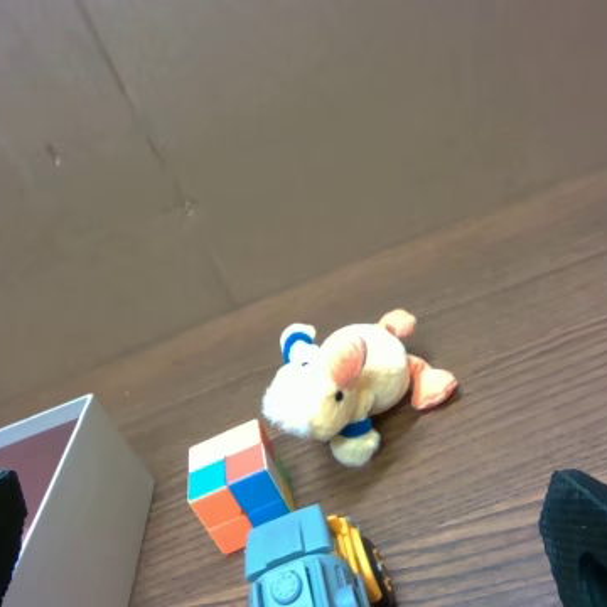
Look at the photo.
What move in the gripper's own frame would carry the fingertips to the yellow-wheeled toy truck at 316,567? A rough figure will do.
Answer:
right by 1 inch; down by 4 inches; forward by 3 inches
Estimate the distance from the fingertips to the pale plush toy at 341,381. A rough figure will do.
Answer:
9 inches
